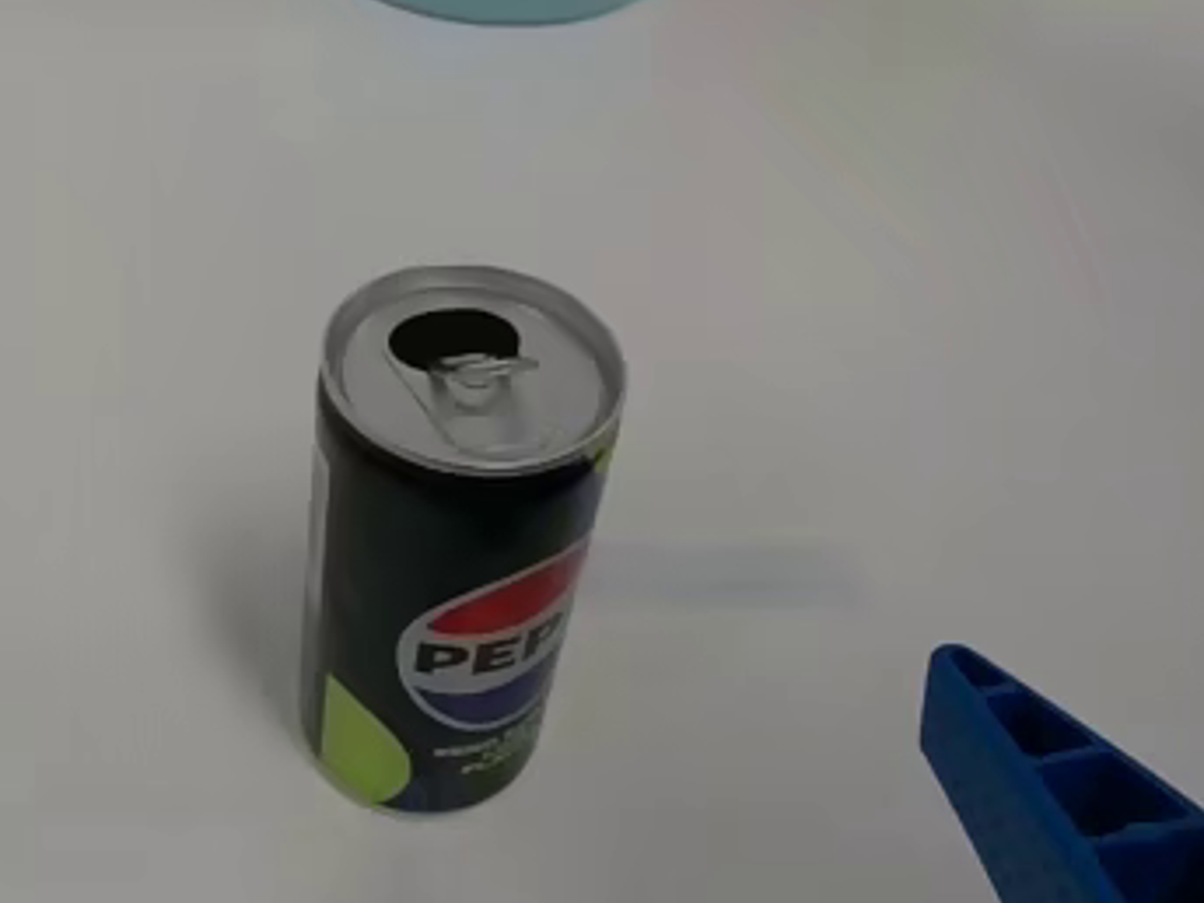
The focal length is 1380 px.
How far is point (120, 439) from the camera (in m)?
0.357
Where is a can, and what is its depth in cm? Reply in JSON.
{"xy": [463, 551], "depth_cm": 22.8}
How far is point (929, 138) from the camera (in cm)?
50.9
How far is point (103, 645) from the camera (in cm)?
30.7
